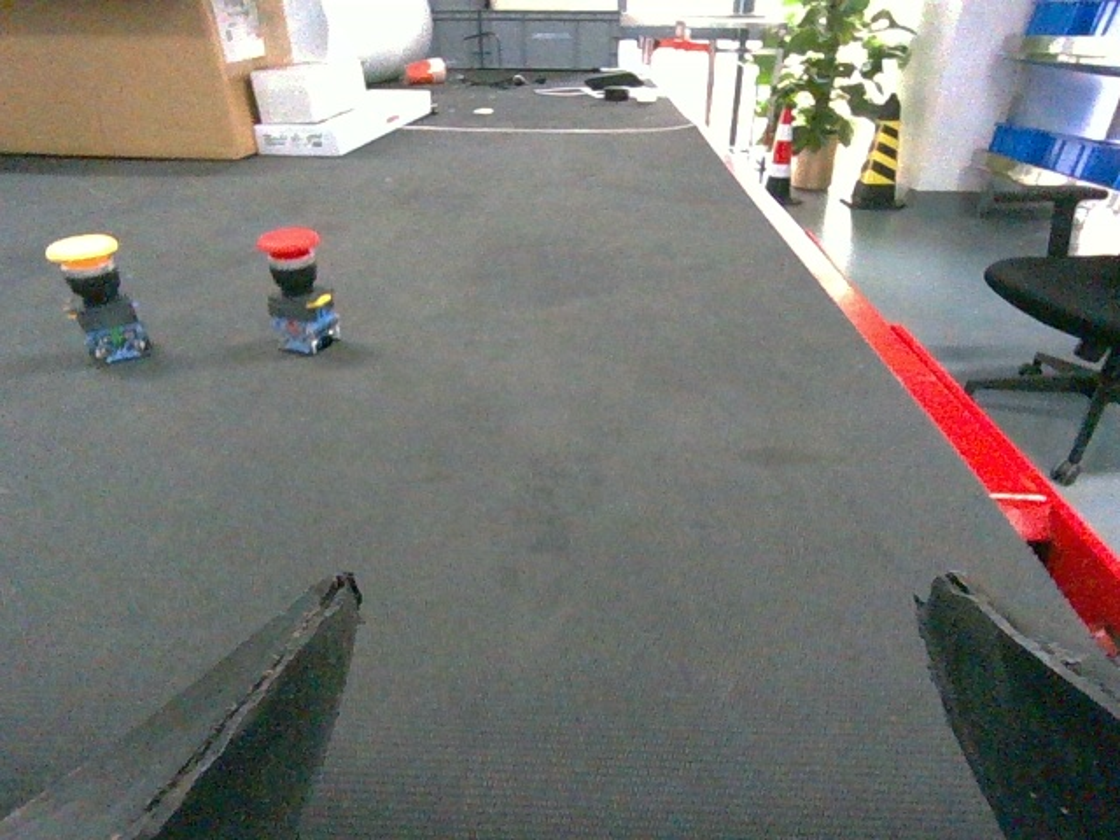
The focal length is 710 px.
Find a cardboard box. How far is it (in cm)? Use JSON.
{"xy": [301, 91], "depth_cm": 110.8}
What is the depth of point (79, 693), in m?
0.257
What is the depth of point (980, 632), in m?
0.087
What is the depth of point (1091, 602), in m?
0.326
